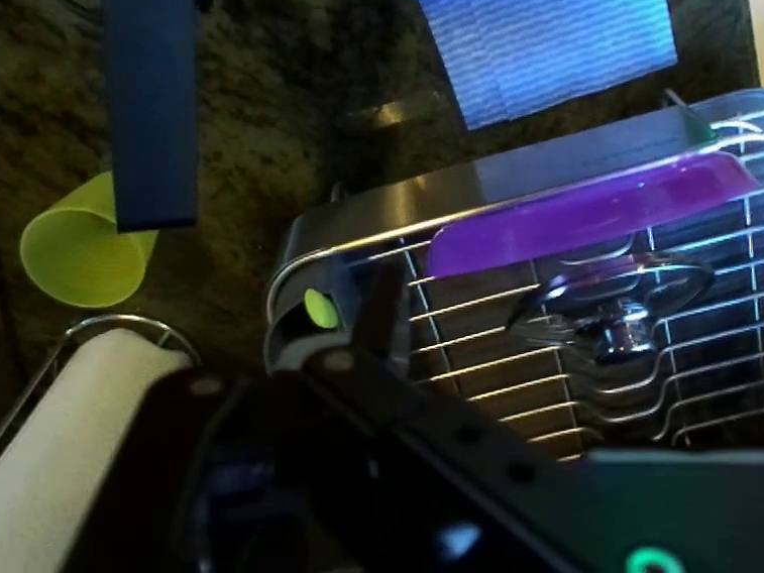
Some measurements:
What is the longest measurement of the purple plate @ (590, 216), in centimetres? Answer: ~16.3 cm
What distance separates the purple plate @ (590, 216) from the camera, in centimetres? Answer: ~32.8 cm
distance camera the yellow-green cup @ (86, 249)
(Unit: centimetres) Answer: ~49.9 cm
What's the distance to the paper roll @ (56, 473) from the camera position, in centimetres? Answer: ~46.8 cm
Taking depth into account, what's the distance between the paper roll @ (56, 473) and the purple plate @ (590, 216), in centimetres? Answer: ~38.1 cm
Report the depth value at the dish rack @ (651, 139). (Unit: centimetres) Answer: ~46.0 cm
